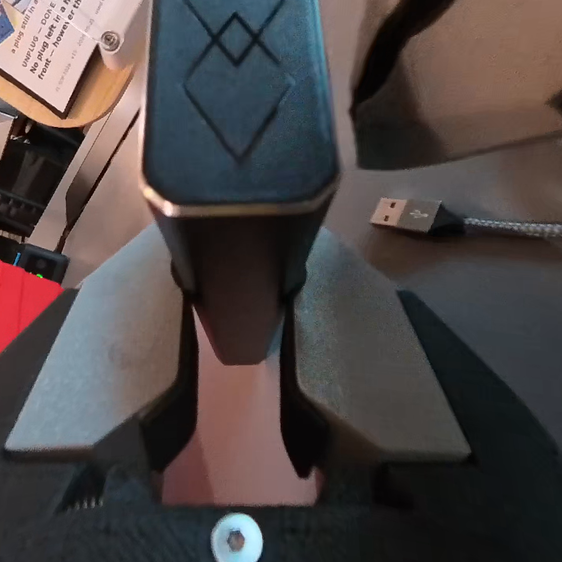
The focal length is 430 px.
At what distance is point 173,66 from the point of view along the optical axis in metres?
0.052

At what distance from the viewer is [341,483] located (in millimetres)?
63

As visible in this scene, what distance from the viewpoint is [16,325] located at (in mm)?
244

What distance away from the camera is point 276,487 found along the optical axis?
0.182 metres

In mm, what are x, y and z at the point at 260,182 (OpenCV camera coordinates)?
(-3, -12, 49)

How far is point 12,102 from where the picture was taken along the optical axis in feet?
0.888

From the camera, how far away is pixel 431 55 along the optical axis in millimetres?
64

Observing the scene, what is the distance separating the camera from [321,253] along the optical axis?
0.350 ft

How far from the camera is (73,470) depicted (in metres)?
0.061

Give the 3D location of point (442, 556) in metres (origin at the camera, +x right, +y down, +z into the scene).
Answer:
(0.018, 0.031, 0.054)

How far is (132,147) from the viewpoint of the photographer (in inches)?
17.10

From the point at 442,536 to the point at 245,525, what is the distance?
0.92 inches

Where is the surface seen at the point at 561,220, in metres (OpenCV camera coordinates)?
(0.083, -0.019, 0.136)
